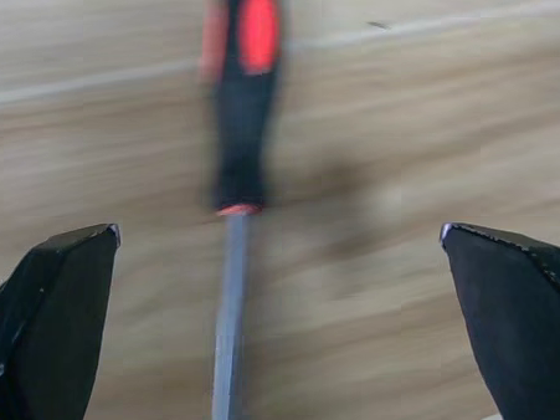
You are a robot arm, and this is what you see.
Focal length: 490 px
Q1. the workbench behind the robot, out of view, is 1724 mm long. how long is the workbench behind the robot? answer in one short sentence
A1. the workbench is 1724 mm long.

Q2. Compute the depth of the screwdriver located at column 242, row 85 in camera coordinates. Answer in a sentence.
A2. From where the picture was taken, the screwdriver located at column 242, row 85 is about 6.0 inches away.

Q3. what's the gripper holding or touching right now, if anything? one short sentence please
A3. the gripper isn't holding anything.

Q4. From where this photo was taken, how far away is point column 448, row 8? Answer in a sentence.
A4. Point column 448, row 8 has a depth from the camera of 8.3 inches.

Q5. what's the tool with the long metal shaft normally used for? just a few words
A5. turning screws

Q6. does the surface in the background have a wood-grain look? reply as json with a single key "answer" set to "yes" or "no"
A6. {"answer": "yes"}

